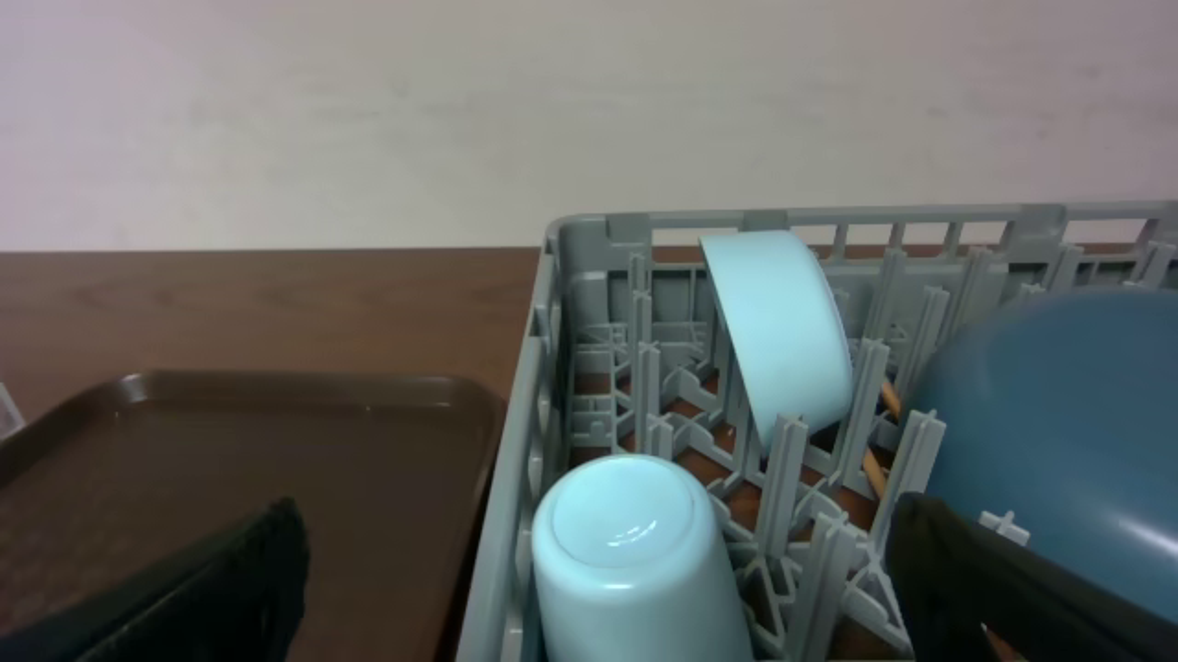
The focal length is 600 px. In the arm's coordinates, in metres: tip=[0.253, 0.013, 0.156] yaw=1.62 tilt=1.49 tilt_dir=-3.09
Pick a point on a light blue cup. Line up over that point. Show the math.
Light blue cup: pixel (635, 582)
Where the gripper would land: below the picture
Gap right in the picture ~ 0.010 m
Gap up in the picture ~ 0.041 m
Picture right, in the arm's axes = (cos(yaw), sin(yaw)) = (cos(1.62), sin(1.62)) = (-0.049, 0.999)
Picture up, in the arm's axes = (-sin(yaw), cos(yaw)) = (-0.999, -0.049)
Move = gap right * picture right + gap up * picture up = 0.010 * (-0.049, 0.999) + 0.041 * (-0.999, -0.049) = (-0.041, 0.008) m
New position = tip + move = (0.253, 0.013) + (-0.041, 0.008) = (0.212, 0.021) m
Distance to move = sqrt((-0.041)**2 + 0.008**2) = 0.042 m
Lined up already (within 0.02 m)? 0.042 >= 0.02, so no
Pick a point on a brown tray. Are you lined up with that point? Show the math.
Brown tray: pixel (173, 449)
Where the gripper would land: below the picture
Gap right in the picture ~ -0.263 m
Gap up in the picture ~ 0.215 m
Picture right, in the arm's axes = (cos(yaw), sin(yaw)) = (cos(1.62), sin(1.62)) = (-0.049, 0.999)
Picture up, in the arm's axes = (-sin(yaw), cos(yaw)) = (-0.999, -0.049)
Move = gap right * picture right + gap up * picture up = -0.263 * (-0.049, 0.999) + 0.215 * (-0.999, -0.049) = (-0.202, -0.273) m
New position = tip + move = (0.253, 0.013) + (-0.202, -0.273) = (0.051, -0.260) m
Distance to move = sqrt((-0.202)**2 + (-0.273)**2) = 0.340 m
Lined up (within 0.02 m)? 0.340 >= 0.02, so no
